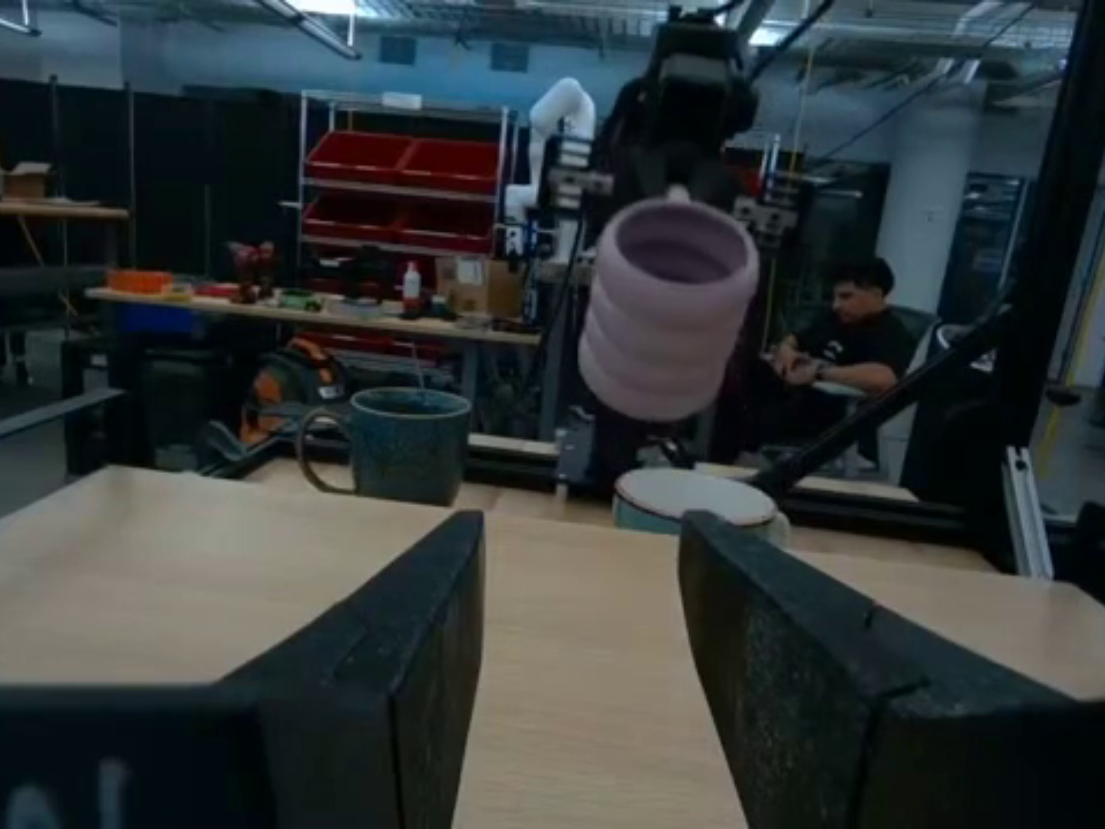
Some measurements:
> What size is the ribbed lavender mug at (673, 288) along its longest edge (centimetres)? Digits only.
12.5
